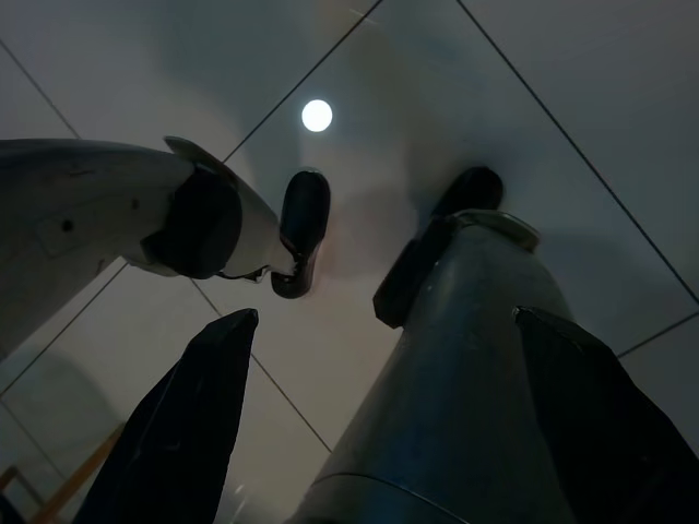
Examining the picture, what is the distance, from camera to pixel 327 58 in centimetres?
61.4

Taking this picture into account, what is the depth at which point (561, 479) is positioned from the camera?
0.284 ft

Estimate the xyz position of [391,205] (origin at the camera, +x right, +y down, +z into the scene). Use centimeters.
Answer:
(6.4, -7.7, 63.9)

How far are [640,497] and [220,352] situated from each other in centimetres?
7.6

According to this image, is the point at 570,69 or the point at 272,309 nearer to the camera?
the point at 570,69

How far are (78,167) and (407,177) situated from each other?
1.539ft

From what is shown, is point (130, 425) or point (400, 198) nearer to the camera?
point (130, 425)

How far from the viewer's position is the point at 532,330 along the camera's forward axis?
106 millimetres

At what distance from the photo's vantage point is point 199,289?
0.755 metres

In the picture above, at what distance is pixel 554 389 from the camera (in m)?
0.094

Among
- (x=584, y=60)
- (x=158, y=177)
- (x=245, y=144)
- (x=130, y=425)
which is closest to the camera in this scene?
(x=130, y=425)

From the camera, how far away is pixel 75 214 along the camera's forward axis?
20.9 cm

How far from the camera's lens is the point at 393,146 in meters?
0.619

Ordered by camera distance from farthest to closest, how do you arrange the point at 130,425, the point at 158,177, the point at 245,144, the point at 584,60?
1. the point at 245,144
2. the point at 584,60
3. the point at 158,177
4. the point at 130,425

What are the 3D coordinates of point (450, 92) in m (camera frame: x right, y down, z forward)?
(0.139, -0.224, 0.585)

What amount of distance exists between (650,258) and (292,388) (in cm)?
57.7

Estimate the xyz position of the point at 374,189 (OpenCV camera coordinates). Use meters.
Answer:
(0.039, -0.101, 0.640)

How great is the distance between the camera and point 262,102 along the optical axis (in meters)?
0.651

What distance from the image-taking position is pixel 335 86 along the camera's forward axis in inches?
24.42

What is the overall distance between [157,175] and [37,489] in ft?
3.416

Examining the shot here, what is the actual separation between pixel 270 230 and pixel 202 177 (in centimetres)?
12.9

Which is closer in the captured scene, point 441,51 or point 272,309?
point 441,51

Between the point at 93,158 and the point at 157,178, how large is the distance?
1.95 inches
